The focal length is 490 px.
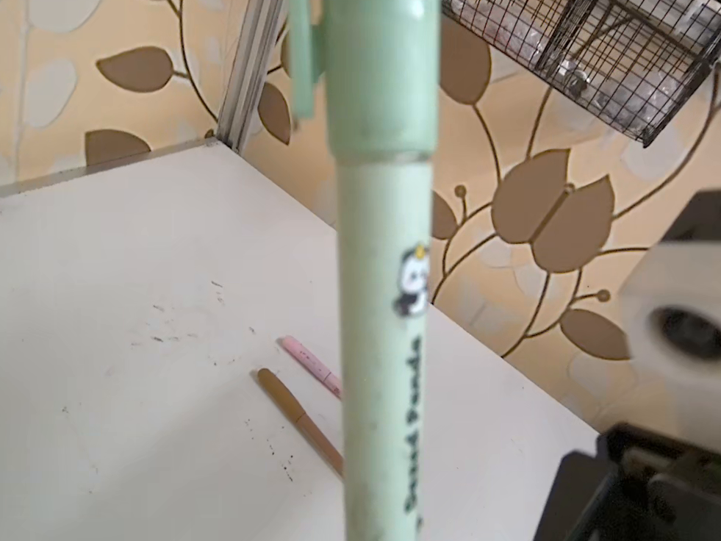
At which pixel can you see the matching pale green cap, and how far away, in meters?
(380, 12), 0.058 meters

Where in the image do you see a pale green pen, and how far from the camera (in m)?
(380, 356), 0.065 m

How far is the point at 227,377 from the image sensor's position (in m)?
0.452

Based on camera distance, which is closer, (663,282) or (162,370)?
(663,282)

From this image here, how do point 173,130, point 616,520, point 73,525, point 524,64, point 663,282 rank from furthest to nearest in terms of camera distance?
point 173,130 → point 524,64 → point 73,525 → point 616,520 → point 663,282

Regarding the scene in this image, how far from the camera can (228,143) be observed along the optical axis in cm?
78.1

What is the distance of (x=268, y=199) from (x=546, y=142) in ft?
1.215

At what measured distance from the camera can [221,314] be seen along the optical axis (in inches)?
19.87

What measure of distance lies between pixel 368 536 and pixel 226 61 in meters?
0.735

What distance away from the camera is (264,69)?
74.1 centimetres

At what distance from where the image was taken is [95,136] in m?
0.590

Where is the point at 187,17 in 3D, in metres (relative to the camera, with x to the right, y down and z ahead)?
(-0.206, -0.283, 0.617)

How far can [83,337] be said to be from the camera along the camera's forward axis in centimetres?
42.3

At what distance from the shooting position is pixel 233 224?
62.1 centimetres

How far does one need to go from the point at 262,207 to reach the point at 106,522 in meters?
0.421

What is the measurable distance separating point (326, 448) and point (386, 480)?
38.3 centimetres

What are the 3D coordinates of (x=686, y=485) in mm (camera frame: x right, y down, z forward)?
(104, 64, 148)

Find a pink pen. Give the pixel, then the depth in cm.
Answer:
(311, 365), 49.7 cm

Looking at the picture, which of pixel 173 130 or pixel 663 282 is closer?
pixel 663 282

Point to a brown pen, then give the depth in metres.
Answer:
[299, 420], 0.442 metres

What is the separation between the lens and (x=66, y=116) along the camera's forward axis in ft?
1.797
